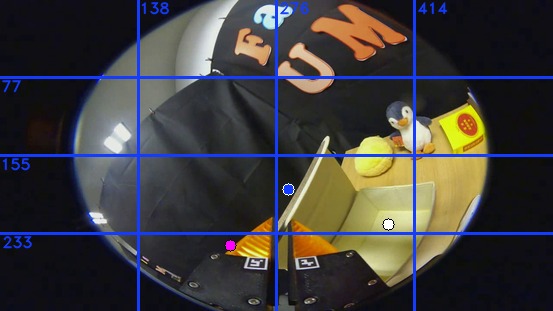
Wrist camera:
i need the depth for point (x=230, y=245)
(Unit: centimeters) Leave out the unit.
69.4
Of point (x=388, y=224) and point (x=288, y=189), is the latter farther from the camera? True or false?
true
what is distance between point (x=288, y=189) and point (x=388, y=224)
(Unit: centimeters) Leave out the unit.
72.4
